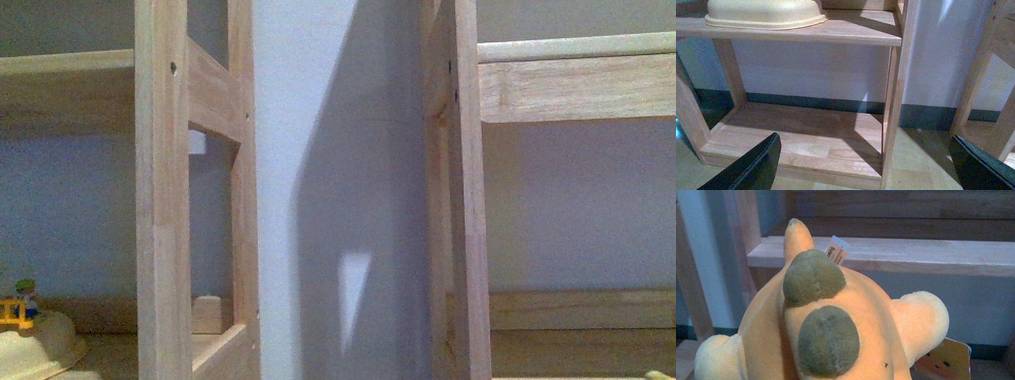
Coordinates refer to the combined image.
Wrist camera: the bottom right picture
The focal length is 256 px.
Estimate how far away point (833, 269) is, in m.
0.076
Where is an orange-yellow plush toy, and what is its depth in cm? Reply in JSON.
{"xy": [832, 352], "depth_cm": 6.3}
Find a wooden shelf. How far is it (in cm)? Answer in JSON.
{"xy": [934, 256], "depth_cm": 35.9}
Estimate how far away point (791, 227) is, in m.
0.158
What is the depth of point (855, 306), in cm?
7.5
